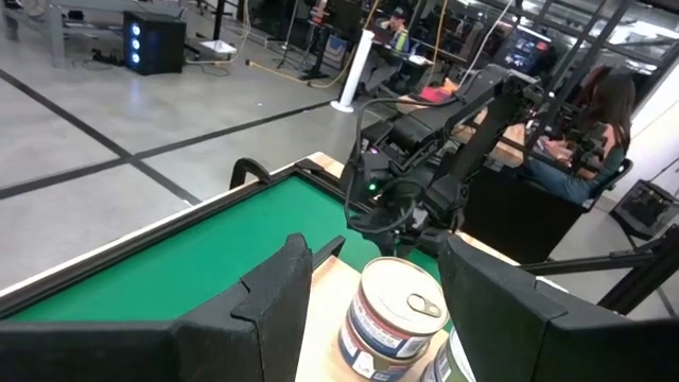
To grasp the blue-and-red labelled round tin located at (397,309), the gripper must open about 0.077m.
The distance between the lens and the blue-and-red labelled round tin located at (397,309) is 0.300m.
